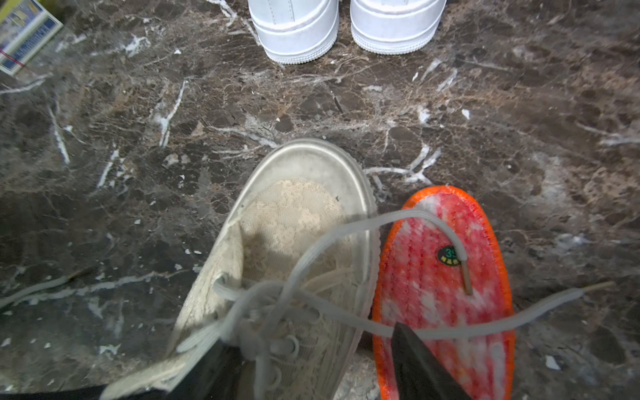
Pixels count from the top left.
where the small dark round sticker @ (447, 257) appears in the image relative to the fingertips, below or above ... above
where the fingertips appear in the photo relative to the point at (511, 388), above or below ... above
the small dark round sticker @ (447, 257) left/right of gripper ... right
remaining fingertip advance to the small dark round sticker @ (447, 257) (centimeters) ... 5
